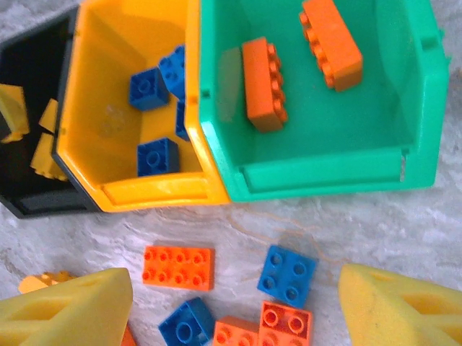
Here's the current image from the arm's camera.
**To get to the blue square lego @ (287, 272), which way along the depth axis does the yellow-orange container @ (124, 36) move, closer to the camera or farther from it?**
closer

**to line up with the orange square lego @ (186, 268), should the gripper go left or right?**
left

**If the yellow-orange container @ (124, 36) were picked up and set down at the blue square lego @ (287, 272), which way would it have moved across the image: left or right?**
right

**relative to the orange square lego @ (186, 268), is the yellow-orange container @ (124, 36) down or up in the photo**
up

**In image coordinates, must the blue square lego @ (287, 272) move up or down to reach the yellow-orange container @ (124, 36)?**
up

